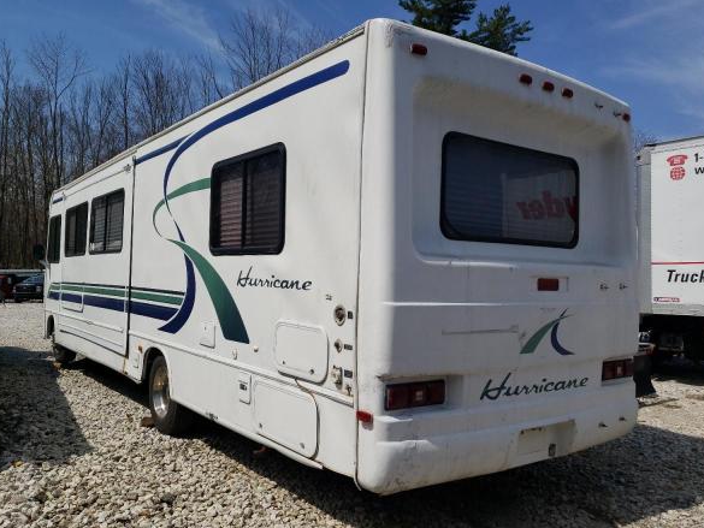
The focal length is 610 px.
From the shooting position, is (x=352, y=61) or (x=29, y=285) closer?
(x=352, y=61)

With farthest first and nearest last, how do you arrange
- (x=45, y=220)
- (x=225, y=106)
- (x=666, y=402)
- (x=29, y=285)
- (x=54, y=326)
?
(x=45, y=220)
(x=29, y=285)
(x=54, y=326)
(x=666, y=402)
(x=225, y=106)

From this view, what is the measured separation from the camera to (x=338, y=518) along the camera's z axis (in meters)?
3.88

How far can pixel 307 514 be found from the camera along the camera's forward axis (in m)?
3.95

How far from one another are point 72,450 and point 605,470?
448cm

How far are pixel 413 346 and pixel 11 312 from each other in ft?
67.4

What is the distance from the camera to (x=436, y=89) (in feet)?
11.4

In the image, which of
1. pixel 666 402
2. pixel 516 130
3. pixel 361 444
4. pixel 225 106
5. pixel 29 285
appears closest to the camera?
pixel 361 444

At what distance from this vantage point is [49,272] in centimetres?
973

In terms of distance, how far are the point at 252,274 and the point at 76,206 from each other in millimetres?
5331

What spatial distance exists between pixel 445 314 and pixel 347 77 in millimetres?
1454

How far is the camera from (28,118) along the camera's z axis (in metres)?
33.9

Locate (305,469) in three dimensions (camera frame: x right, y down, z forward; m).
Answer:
(-0.37, 1.61, 4.76)

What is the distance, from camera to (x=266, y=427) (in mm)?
4007

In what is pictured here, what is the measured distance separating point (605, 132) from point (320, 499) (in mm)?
3329

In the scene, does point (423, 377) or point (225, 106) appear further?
point (225, 106)

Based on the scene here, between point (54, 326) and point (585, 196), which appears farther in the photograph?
point (54, 326)

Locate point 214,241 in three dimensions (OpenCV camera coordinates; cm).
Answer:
(-108, -18, 477)

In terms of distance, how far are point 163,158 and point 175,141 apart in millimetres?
312

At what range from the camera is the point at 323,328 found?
353 centimetres

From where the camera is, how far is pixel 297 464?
16.0 feet

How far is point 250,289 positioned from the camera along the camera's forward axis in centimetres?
425

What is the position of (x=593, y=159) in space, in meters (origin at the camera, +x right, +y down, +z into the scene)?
(1.81, -0.78, 4.53)
